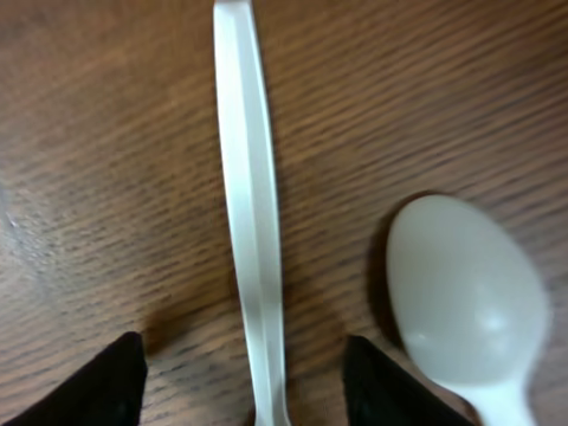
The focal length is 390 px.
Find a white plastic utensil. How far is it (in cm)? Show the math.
Location: (469, 296)
Opposite edges: (399, 325), (546, 298)
Apparent size = sqrt((546 - 399)**2 + (325 - 298)**2) = 149 px
Physical size ~ 3.7 cm
Distance = focal length * physical size / apparent size = 390 * 3.7 / 149 = 9.7 cm
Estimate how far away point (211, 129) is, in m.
0.089
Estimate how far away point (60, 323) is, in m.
0.100
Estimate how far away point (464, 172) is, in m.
0.090
